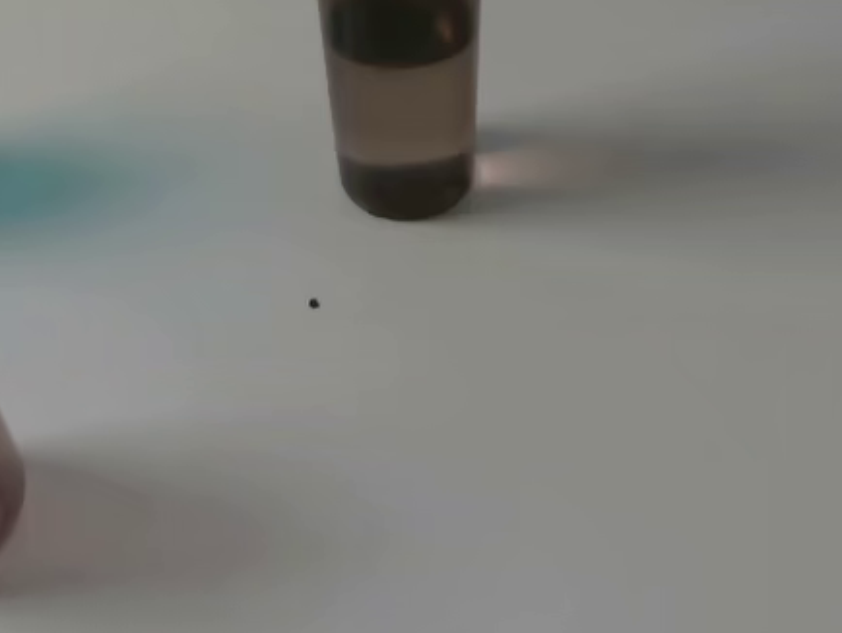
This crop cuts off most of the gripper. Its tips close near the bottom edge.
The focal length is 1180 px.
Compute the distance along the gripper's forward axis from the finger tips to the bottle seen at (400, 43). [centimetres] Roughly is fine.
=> Close to 35 cm.
